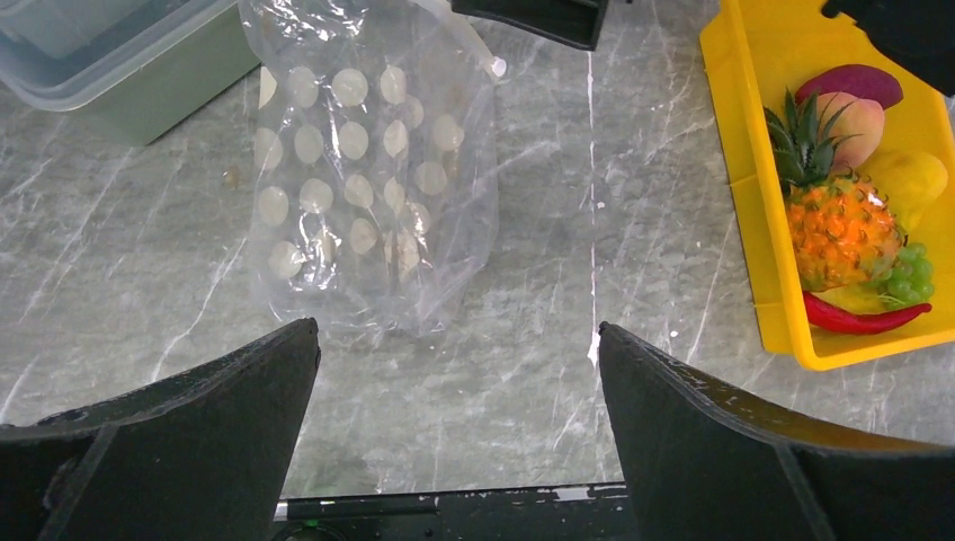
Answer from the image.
> Which side of the image centre has room free of the pineapple, left or right?
Left
> If I poke the pineapple on its left side, will it slide toward the centre of the photo?
No
